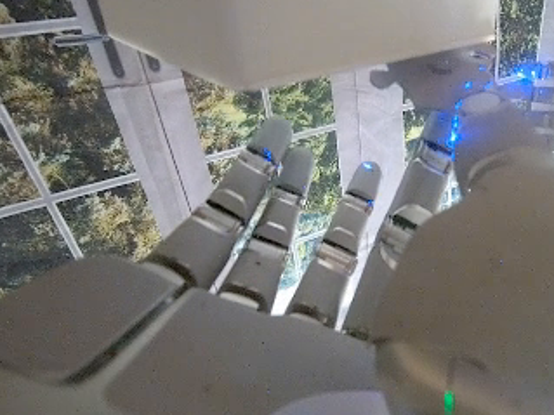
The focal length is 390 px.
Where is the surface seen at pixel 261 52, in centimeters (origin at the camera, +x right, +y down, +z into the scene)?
(-0.3, -4.1, 11.7)

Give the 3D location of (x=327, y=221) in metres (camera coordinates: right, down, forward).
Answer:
(0.107, 0.027, 0.783)

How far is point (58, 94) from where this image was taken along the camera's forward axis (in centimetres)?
58.0

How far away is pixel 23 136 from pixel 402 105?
0.589m

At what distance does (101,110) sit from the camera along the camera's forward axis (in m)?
0.600

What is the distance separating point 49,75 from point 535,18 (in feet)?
2.959

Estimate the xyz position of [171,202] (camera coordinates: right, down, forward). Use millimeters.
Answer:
(-161, -6, 679)

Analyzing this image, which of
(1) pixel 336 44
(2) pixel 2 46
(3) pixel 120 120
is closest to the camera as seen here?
(1) pixel 336 44

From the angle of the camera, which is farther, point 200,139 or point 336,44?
point 200,139

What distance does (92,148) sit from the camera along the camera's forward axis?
24.28 inches

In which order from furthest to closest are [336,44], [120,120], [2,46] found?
1. [120,120]
2. [2,46]
3. [336,44]

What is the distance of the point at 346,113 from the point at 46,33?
1.409ft

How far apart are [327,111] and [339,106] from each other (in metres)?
0.025

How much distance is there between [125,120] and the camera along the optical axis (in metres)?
0.614

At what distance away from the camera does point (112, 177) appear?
2.103 feet

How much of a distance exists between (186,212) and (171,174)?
6.6cm

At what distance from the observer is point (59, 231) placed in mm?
650

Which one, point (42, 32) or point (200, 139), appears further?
point (200, 139)

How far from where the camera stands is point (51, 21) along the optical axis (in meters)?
0.547

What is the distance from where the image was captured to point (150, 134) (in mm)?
630

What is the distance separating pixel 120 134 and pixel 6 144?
127 mm

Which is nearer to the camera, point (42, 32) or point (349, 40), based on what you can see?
point (349, 40)

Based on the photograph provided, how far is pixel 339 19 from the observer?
122 mm
